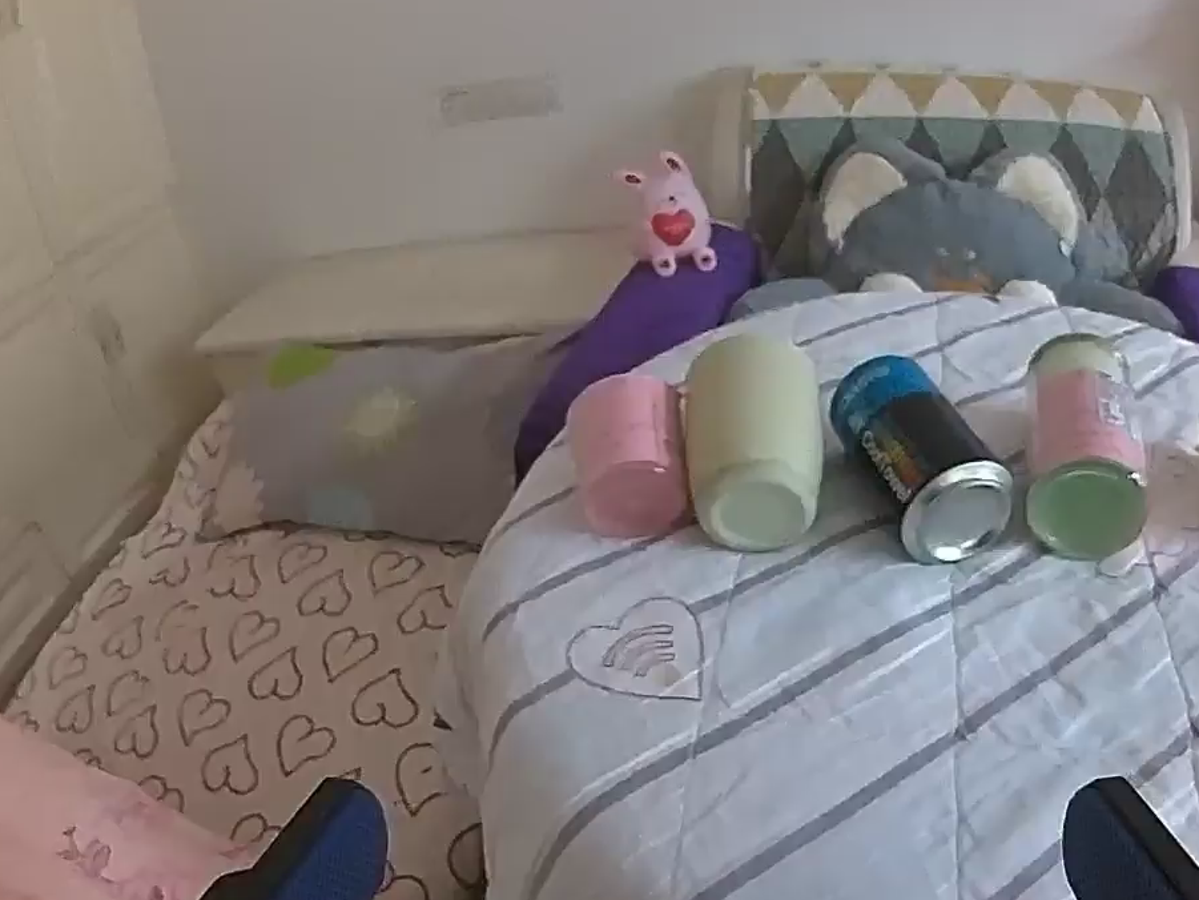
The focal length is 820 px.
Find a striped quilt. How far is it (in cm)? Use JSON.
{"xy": [771, 792], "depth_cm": 31.7}
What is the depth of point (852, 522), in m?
0.435
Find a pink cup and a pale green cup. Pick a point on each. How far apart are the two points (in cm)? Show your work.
Pink cup: pixel (622, 420), depth ≈ 42.8 cm
Pale green cup: pixel (755, 445), depth ≈ 40.0 cm
Offset in the image plane ≈ 7.1 cm
Depth offset = 42.8 - 40.0 = 2.8 cm
Distance = sqrt(offset in the image plane^2 + depth offset^2) = sqrt(7.1^2 + 2.8^2) = 7.6 cm
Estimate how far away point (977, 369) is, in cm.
54.9
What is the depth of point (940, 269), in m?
1.023
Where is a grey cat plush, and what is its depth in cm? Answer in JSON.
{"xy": [888, 209], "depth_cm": 104.1}
